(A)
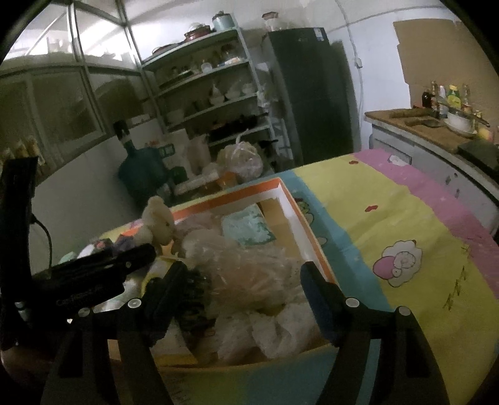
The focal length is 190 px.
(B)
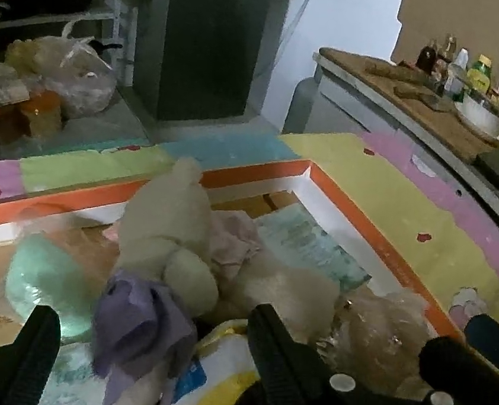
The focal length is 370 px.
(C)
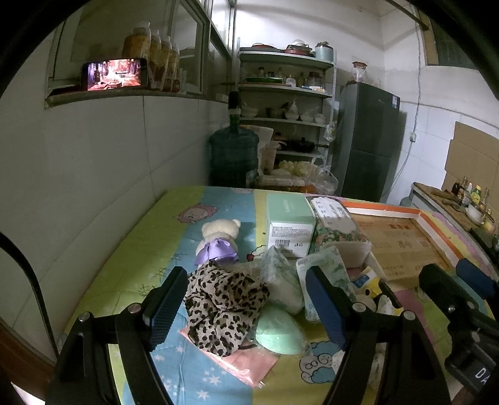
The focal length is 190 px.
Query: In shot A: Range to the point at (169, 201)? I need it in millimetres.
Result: about 945 mm
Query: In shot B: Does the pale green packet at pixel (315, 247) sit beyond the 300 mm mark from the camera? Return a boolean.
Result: false
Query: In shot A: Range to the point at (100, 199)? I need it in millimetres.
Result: about 698 mm
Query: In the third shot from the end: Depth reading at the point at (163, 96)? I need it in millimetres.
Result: about 1505 mm
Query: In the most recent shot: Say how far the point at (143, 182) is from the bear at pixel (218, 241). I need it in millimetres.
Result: about 266 mm
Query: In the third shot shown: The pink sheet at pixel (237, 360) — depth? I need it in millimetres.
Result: about 139 mm
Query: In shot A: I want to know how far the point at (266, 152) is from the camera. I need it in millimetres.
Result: about 1842 mm
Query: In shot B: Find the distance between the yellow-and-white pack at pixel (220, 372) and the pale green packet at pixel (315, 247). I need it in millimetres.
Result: about 112 mm
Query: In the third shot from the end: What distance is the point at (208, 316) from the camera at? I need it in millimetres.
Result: about 145 mm
